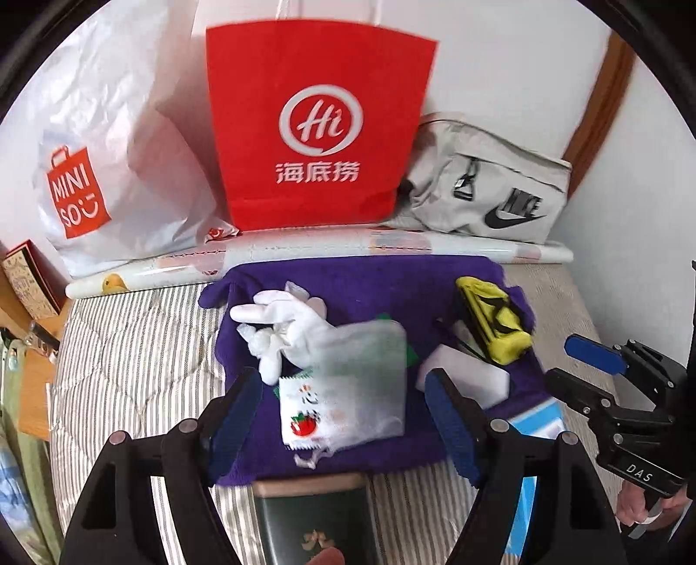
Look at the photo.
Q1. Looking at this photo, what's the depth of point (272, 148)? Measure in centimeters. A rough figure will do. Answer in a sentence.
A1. Relative to the camera, point (272, 148) sits at a depth of 25 cm.

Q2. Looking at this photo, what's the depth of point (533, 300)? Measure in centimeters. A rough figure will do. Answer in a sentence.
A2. Point (533, 300) has a depth from the camera of 36 cm.

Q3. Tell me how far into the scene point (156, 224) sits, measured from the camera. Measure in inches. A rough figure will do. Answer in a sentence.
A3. The z-distance from the camera to point (156, 224) is 9 in.

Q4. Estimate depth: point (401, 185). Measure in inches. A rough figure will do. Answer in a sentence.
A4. Relative to the camera, point (401, 185) sits at a depth of 15 in.

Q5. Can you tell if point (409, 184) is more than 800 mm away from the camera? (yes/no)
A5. No.

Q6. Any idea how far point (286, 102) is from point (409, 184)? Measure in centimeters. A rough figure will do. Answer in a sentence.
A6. The distance separating point (286, 102) and point (409, 184) is roughly 22 cm.

